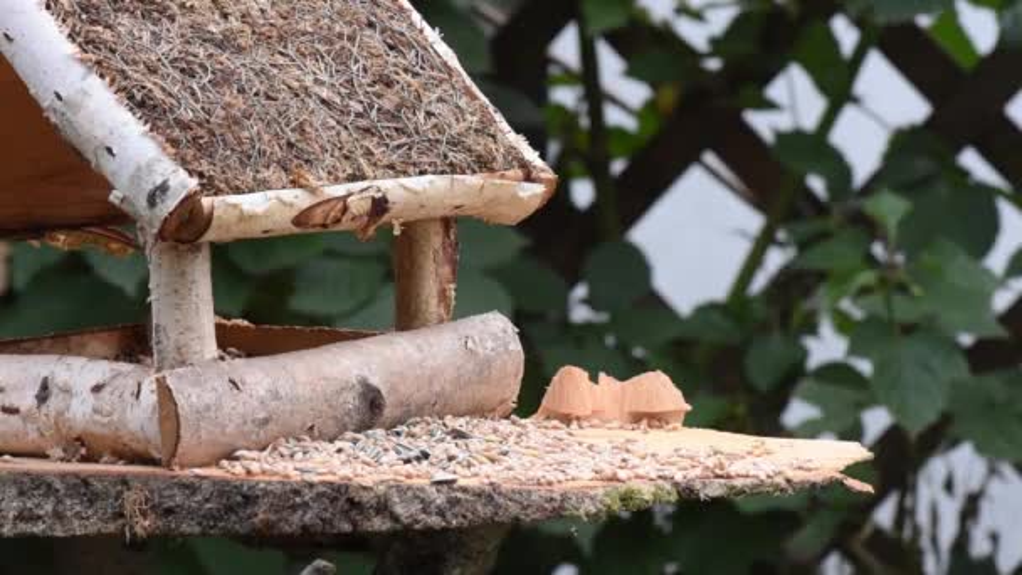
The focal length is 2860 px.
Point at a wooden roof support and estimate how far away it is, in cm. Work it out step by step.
Position in the image: (182, 305)
Endpoints: (179, 244), (184, 365)
Size in the image = sqrt((184 - 179)**2 + (365 - 244)**2) = 121 px
Physical size ~ 5.4 cm
Depth = focal length * physical size / size in the image = 2860 * 5.4 / 121 = 127.6 cm
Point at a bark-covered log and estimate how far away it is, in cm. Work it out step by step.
Position in the image: (358, 205)
Endpoints: (163, 226), (547, 189)
Size in the image = sqrt((547 - 163)**2 + (226 - 189)**2) = 386 px
Physical size ~ 17.7 cm
Depth = focal length * physical size / size in the image = 2860 * 17.7 / 386 = 131.1 cm
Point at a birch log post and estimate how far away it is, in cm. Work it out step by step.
Position in the image: (340, 387)
Endpoints: (162, 421), (521, 357)
Size in the image = sqrt((521 - 162)**2 + (421 - 357)**2) = 365 px
Physical size ~ 16.9 cm
Depth = focal length * physical size / size in the image = 2860 * 16.9 / 365 = 132.4 cm
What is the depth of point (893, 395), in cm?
188.6
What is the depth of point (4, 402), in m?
1.326
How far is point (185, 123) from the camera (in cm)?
127.1
